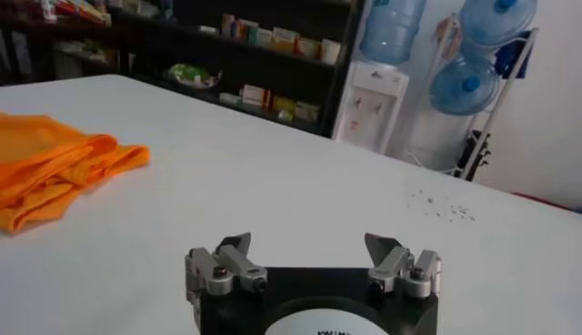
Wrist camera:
Prompt: How far is the surface at <73, 300> from where the picture was taken in centimeters? Number only.
Response: 25.6

Prompt: How far is the surface at <314, 158> from where the picture was taken in centimeters? Number only.
Response: 60.0

Prompt: How far is the surface at <209, 226> from where the picture was taken in centimeters? Number only.
Response: 37.4

Prompt: How far is the shirt near <55, 167> from where the picture was taken in centimeters? Number only.
Response: 36.4

Prompt: How far is the surface at <456, 132> from where the picture was taken in centimeters? Number only.
Response: 178.8

